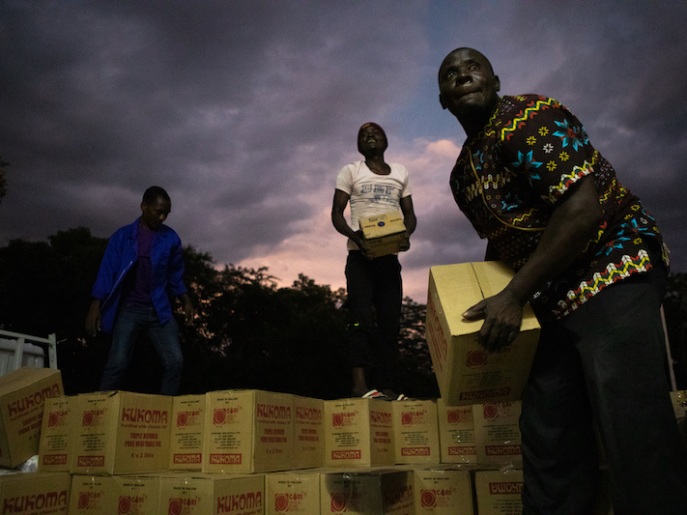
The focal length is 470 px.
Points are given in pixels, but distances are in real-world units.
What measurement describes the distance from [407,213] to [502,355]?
2.62 metres

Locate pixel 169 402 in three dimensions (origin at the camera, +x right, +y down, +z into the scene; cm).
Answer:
(-102, 85, 279)

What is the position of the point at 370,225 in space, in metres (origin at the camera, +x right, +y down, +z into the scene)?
(0.20, -0.23, 3.47)

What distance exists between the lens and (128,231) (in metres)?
4.03

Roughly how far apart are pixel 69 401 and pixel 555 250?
2.80m

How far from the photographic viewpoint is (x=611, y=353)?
126 centimetres

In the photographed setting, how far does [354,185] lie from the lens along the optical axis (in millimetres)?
3855

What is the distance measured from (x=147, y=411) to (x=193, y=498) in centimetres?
74

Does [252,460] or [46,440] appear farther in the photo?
[46,440]

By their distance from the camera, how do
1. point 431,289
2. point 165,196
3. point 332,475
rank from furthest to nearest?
1. point 165,196
2. point 332,475
3. point 431,289

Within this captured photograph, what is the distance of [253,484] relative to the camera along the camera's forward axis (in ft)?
7.38

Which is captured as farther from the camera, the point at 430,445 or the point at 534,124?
the point at 430,445

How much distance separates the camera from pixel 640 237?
1.42m

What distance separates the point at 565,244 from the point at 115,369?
3329 mm

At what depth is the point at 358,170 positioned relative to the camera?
3.91m

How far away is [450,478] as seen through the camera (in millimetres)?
2274

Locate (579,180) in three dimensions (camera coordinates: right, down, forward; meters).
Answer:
(0.64, -0.21, 1.28)

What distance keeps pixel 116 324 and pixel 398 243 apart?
230cm

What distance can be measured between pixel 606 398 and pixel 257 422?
1665mm

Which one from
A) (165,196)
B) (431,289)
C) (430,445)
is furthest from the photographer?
(165,196)

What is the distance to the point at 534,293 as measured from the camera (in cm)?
138

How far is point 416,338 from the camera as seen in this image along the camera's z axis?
14.2 meters

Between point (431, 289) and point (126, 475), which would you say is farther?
point (126, 475)
